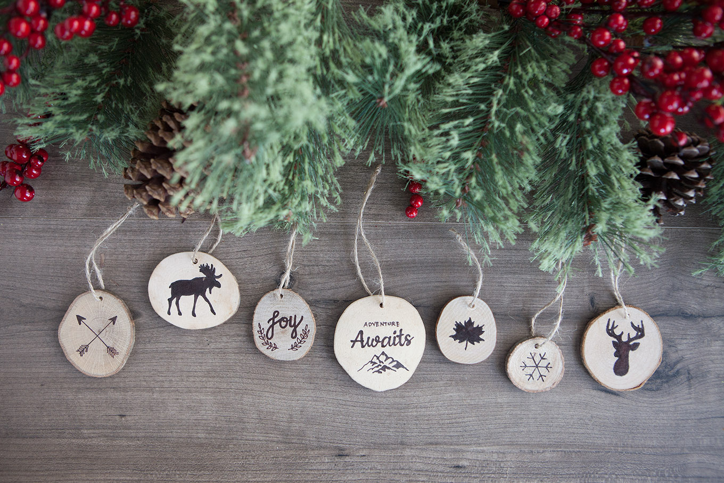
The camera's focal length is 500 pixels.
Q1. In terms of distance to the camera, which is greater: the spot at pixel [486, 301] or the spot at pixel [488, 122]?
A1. The spot at pixel [486, 301]

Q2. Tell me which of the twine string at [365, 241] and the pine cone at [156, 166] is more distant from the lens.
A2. The twine string

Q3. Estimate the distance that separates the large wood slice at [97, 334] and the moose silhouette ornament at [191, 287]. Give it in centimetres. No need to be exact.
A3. Approx. 8 centimeters

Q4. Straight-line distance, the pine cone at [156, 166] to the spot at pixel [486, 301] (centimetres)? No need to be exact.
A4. Approx. 26 centimeters

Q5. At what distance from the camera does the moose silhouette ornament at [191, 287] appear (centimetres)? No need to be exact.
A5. Approx. 38 centimeters

